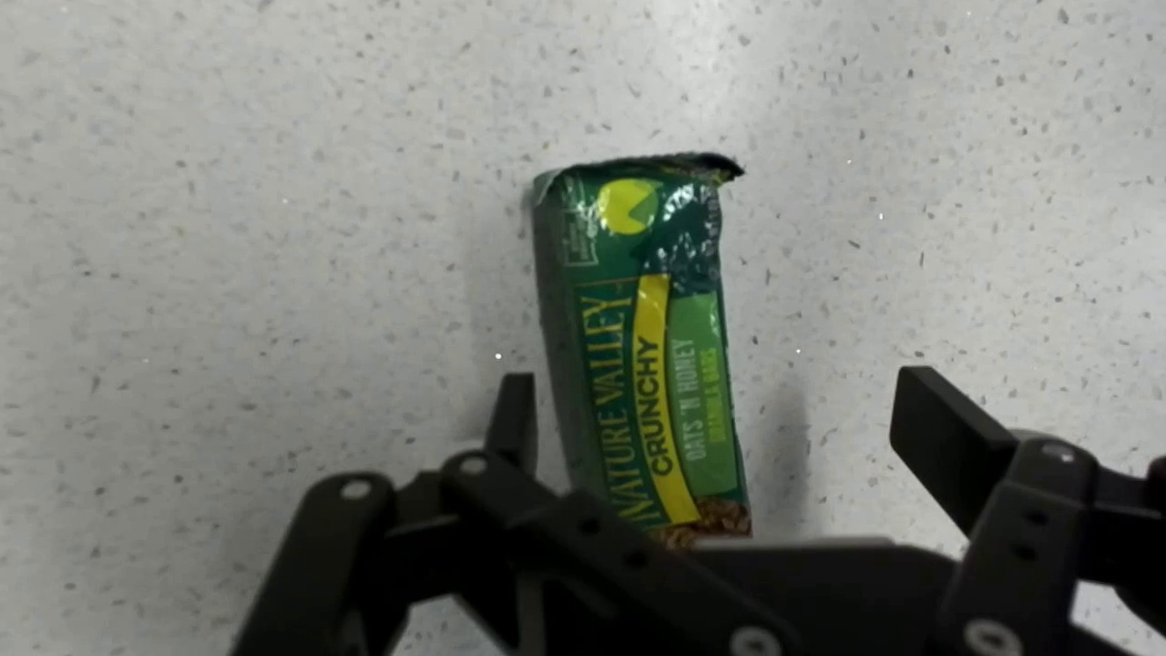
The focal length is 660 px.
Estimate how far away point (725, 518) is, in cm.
17.4
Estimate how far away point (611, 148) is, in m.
0.18
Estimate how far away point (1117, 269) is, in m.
0.20
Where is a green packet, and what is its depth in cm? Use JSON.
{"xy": [625, 210], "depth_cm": 15.6}
